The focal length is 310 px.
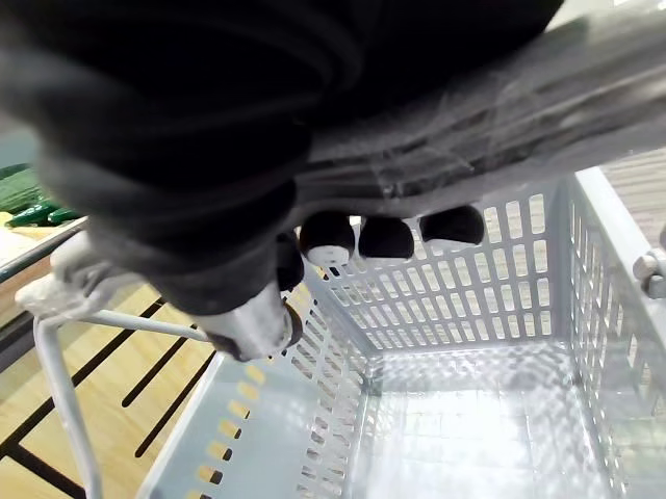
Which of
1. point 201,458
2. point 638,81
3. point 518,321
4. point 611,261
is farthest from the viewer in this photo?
point 518,321

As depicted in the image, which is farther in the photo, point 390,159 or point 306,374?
point 306,374

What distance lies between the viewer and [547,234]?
233 mm

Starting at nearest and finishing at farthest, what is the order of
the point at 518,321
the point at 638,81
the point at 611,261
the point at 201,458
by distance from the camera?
the point at 638,81
the point at 611,261
the point at 201,458
the point at 518,321

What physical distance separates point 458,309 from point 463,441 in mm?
122

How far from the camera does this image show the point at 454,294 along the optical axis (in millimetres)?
303

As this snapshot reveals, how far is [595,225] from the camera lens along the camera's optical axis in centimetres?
15.1

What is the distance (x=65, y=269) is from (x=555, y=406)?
35.5 centimetres

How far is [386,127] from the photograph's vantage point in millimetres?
69

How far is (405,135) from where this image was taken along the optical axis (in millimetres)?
70

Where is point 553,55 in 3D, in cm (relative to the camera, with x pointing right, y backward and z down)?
(4.1, -5.6, -3.7)

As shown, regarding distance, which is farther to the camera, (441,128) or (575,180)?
(575,180)

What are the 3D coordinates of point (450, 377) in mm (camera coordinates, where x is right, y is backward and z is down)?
(134, -337, 124)

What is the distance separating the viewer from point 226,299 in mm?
73

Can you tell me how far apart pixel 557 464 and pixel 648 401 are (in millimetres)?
175

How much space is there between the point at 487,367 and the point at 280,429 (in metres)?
0.22

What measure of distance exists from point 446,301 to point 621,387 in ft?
0.52

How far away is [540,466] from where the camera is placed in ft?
0.84

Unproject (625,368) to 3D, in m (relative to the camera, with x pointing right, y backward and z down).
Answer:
(0.142, -0.146, 0.050)

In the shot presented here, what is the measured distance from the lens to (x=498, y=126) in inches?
2.56

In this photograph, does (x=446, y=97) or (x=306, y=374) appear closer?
(x=446, y=97)

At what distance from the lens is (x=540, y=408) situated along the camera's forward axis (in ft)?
0.92

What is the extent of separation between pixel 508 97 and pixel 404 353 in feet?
1.17
